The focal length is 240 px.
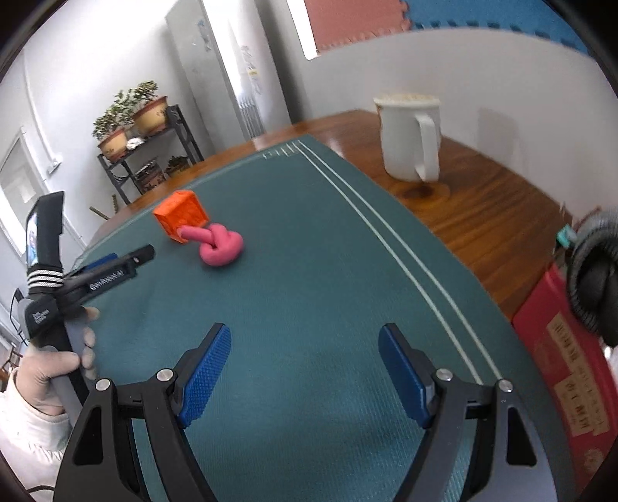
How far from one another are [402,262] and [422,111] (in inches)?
6.68

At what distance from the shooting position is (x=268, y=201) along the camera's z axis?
0.307 meters

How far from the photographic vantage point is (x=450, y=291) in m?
0.149

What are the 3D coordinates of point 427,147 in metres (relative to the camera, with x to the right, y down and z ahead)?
(0.132, -0.122, 0.206)

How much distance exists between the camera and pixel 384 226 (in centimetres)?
21.4

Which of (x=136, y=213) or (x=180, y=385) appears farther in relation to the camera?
(x=136, y=213)

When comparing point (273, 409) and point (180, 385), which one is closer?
point (180, 385)

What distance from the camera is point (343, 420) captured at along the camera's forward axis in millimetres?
113

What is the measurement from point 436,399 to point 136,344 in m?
0.257

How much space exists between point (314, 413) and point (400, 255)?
13.7 cm

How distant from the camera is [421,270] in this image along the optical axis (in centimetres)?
17.0

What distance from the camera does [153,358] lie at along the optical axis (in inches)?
6.90

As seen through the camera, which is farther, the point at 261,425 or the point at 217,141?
the point at 217,141

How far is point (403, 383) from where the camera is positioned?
79 millimetres

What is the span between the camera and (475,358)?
0.111 m

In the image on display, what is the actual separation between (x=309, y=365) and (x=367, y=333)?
0.144 ft

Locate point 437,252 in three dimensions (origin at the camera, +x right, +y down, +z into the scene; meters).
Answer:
(0.113, -0.009, 0.176)

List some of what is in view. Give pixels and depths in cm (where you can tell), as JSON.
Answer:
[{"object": "cube", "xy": [182, 220], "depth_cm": 28.3}, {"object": "pink knot", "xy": [220, 245], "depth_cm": 22.9}, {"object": "mug", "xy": [411, 137], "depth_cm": 21.8}, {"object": "red container", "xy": [560, 359]}]
